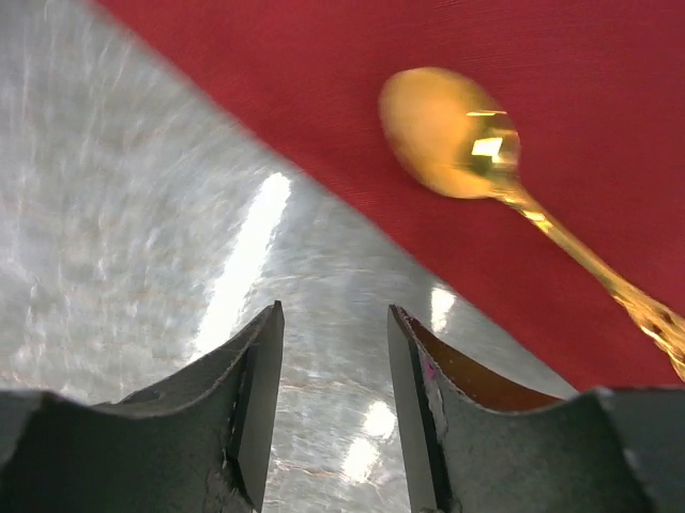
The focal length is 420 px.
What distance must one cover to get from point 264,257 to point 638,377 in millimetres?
186

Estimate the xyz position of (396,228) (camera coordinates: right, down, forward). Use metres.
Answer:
(0.027, -0.014, 0.201)

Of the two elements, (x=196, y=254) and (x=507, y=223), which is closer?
(x=507, y=223)

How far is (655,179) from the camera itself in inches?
7.26

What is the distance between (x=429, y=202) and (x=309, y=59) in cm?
9.0

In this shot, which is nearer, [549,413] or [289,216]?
[549,413]

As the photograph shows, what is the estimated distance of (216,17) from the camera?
20.5 centimetres

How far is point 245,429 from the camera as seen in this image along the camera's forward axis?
88mm

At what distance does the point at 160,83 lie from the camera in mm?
213

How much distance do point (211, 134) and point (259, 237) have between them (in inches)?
2.29

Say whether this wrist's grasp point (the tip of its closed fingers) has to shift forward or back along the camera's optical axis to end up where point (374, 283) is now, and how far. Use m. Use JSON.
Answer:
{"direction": "forward", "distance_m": 0.058}

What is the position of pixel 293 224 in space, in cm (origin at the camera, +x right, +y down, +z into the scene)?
(-2.3, -1.6, 21.0)

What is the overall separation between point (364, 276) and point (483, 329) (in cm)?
6.3

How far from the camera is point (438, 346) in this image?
0.104 meters

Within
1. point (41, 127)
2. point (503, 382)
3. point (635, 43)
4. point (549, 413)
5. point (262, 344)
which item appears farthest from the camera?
point (41, 127)

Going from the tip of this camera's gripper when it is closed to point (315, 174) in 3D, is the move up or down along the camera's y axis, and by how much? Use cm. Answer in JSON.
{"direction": "up", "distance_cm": 6.1}

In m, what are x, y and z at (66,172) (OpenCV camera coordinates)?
(-0.147, -0.046, 0.223)

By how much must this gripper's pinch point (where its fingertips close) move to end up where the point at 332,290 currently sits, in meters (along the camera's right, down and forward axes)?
(-0.002, -0.004, 0.061)

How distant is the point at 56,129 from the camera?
0.729ft

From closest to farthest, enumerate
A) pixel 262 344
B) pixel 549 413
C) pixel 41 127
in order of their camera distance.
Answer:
pixel 549 413
pixel 262 344
pixel 41 127

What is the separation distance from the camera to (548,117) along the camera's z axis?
18.9 cm

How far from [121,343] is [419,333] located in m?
0.182

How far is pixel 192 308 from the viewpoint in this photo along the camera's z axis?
22.0 cm

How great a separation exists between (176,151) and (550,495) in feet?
0.712

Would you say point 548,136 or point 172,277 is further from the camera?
point 172,277

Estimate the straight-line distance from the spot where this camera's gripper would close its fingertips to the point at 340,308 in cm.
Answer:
6.1

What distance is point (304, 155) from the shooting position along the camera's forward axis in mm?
204
